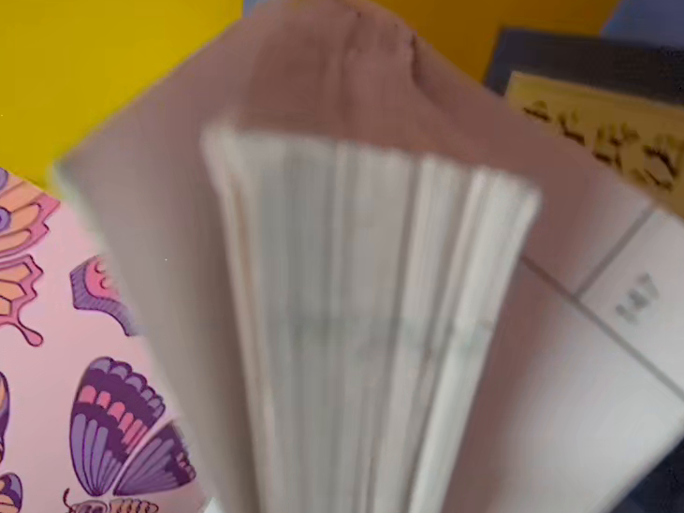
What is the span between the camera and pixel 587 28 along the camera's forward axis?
279 mm

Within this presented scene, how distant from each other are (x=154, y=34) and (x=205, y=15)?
0.058 feet

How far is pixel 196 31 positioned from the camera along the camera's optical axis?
0.214 meters

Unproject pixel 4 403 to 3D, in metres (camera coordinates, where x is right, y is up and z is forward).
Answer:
(-0.311, -0.128, 0.567)

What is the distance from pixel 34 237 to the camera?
1.767 feet

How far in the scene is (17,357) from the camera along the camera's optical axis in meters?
0.560

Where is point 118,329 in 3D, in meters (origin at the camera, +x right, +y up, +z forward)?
(-0.213, -0.067, 0.593)

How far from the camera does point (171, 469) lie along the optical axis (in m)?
0.660

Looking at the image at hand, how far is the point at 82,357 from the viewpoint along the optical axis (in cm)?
58.5

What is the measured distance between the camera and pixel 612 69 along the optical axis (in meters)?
0.191

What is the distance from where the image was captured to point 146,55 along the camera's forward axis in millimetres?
209

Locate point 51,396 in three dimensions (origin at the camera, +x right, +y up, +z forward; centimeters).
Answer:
(-27.4, -12.5, 58.4)

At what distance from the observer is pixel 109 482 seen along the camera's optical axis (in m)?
0.636
